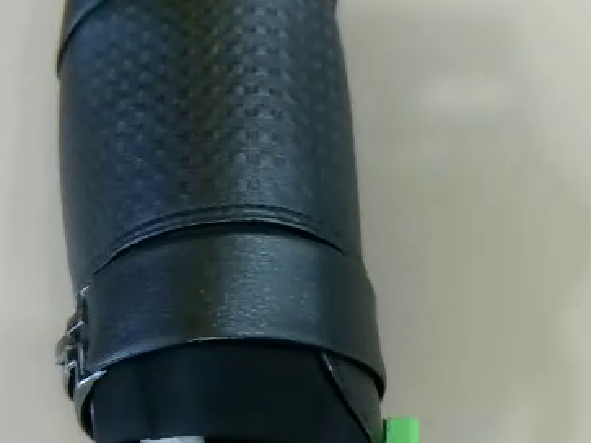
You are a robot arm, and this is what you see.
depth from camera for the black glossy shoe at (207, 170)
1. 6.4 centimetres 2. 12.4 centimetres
2
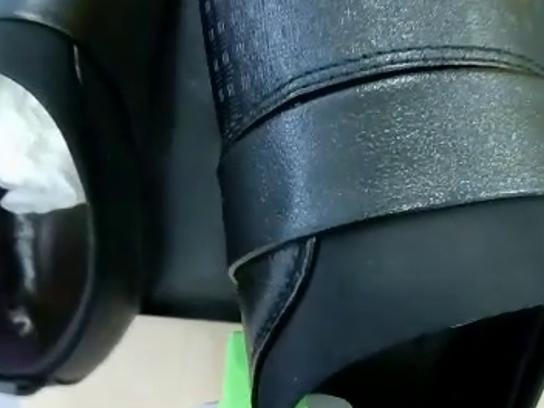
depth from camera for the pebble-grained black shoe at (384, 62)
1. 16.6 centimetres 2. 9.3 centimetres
2
